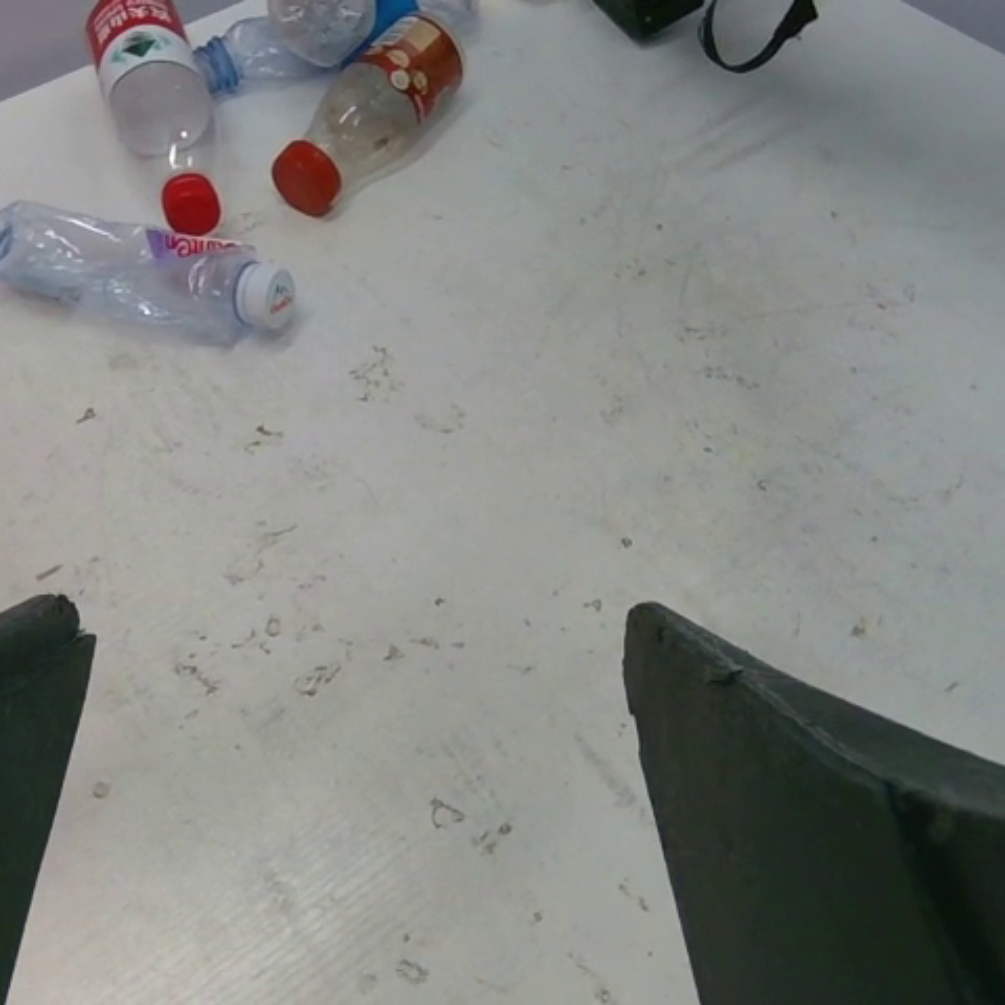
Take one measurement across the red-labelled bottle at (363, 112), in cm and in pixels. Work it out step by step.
True size ≈ 5.8 cm
Edges: (331, 87), (409, 148)
Size in pixels = sqrt((409 - 331)^2 + (148 - 87)^2) = 99 px
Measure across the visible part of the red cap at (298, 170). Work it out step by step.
True size ≈ 4.1 cm
Edges: (281, 152), (332, 204)
Size in pixels = sqrt((332 - 281)^2 + (204 - 152)^2) = 73 px
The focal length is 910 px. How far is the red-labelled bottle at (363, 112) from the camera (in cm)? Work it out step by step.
Distance from the camera = focal length * true size / size in pixels = 910 * 5.8 / 99 = 53.3 cm
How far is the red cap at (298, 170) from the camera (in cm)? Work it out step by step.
Distance from the camera = focal length * true size / size in pixels = 910 * 4.1 / 73 = 51.1 cm
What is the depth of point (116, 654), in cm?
40.6
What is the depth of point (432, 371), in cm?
48.5
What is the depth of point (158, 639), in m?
0.408
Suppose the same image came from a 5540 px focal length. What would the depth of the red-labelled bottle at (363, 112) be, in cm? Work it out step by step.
Distance from the camera = focal length * true size / size in pixels = 5540 * 5.8 / 99 = 324.6 cm
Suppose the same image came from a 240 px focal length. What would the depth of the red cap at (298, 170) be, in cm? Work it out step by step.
Distance from the camera = focal length * true size / size in pixels = 240 * 4.1 / 73 = 13.5 cm
